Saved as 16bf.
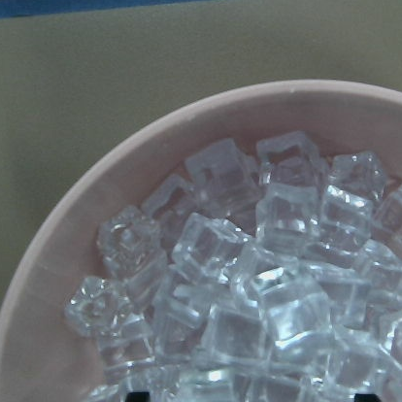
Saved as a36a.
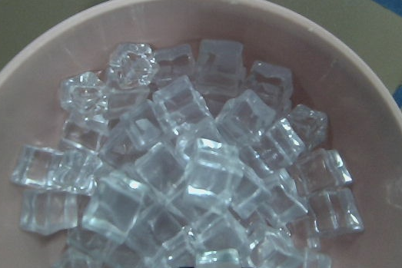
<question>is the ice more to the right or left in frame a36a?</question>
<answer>left</answer>
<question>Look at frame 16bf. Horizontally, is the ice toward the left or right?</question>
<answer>right</answer>
